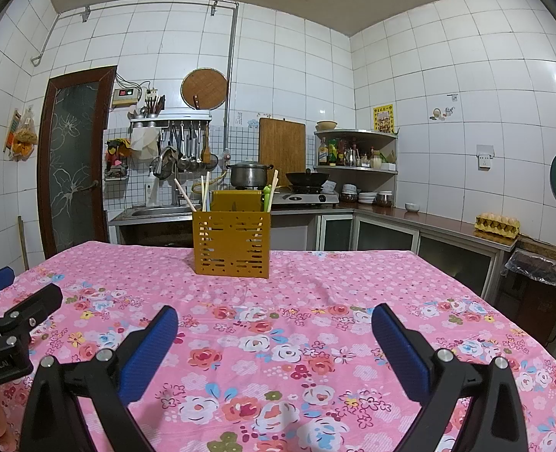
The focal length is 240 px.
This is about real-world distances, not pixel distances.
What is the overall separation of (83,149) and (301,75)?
1939 millimetres

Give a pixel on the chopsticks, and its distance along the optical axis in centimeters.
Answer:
(205, 194), 49.6 centimeters

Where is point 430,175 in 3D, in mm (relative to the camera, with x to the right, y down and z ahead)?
(1201, -413, 1547)

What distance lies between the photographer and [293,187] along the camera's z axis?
5.678 ft

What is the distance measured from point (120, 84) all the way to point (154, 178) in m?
0.83

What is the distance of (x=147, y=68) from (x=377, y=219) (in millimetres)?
1992

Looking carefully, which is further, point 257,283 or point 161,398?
point 257,283

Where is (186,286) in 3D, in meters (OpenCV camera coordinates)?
(-0.165, 0.108, 0.395)

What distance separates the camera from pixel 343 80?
2.08m

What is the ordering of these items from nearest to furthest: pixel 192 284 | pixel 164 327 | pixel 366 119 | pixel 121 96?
pixel 164 327 → pixel 192 284 → pixel 121 96 → pixel 366 119

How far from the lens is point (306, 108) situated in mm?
1957

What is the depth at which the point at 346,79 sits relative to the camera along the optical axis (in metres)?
2.10

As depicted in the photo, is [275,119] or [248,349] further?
[275,119]

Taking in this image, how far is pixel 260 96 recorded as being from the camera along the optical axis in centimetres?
174.8

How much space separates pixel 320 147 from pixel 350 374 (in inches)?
80.92

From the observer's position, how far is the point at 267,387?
0.19 meters

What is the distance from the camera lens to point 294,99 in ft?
6.19

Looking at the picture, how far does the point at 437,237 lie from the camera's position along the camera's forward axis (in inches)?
40.45
